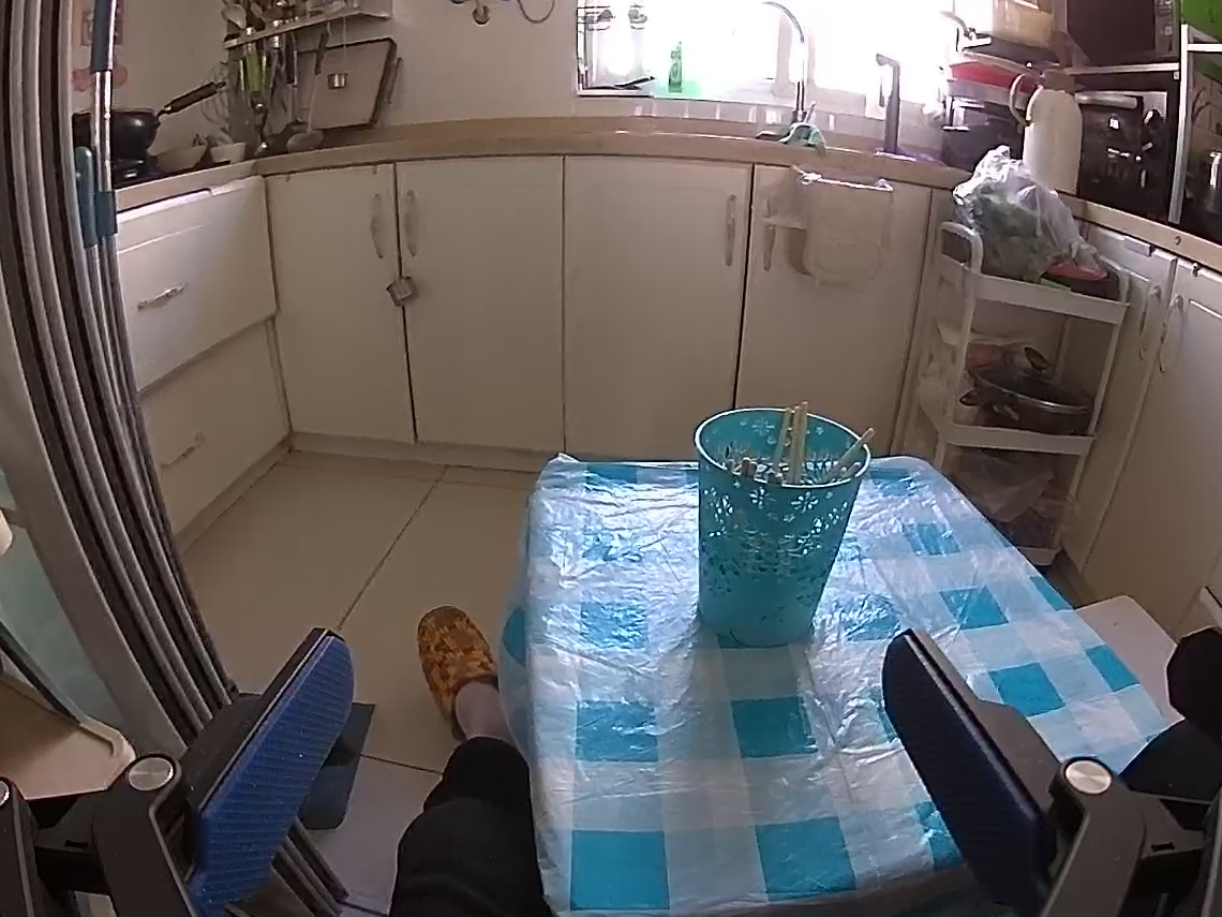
Operator: If I poke the white trolley on its right side, will it slide toward the centre of the photo?
Robot: Yes
Operator: Does a rightward nudge carry the white trolley toward the centre or away from the centre of the image?
Robot: Away from the centre
